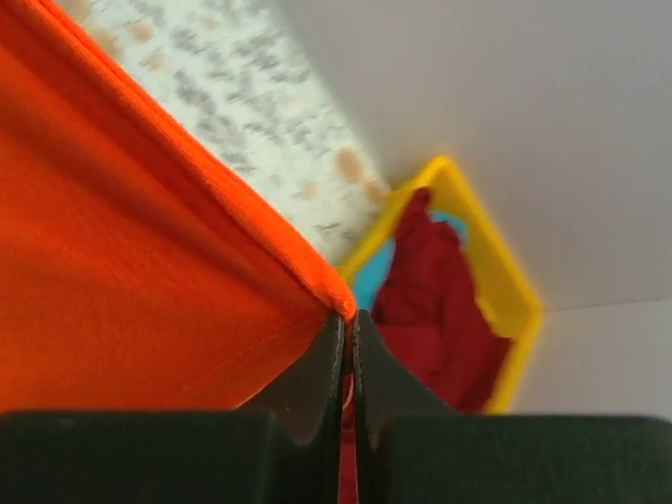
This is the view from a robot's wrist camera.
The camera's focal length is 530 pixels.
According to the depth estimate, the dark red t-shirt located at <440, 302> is 21 inches from the camera.
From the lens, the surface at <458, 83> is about 20 inches away.
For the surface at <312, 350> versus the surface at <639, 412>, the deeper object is the surface at <639, 412>.
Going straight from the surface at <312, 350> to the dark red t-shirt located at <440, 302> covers 17 inches.
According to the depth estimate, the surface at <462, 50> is 19 inches from the camera.
